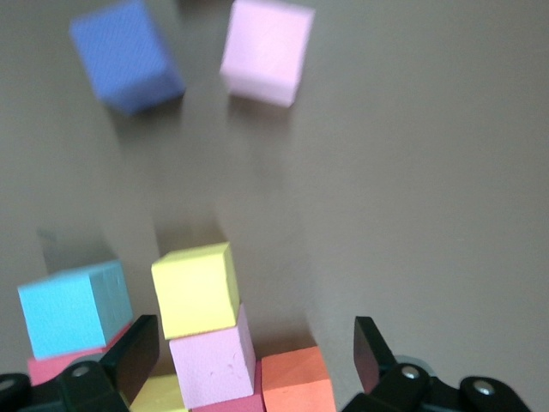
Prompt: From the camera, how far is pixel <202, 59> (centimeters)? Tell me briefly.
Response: 32.2 centimeters or so.

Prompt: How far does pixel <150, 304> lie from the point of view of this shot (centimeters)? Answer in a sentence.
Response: The depth is 33.1 centimeters.

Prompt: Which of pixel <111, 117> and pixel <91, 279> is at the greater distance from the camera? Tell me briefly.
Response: Looks like pixel <111, 117>.

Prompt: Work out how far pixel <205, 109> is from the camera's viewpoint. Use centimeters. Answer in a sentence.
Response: Its depth is about 32.4 centimeters.

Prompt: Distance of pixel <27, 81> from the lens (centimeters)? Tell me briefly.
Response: 31.6 centimeters from the camera.

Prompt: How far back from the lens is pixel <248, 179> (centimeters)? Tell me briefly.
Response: Around 32.8 centimeters.

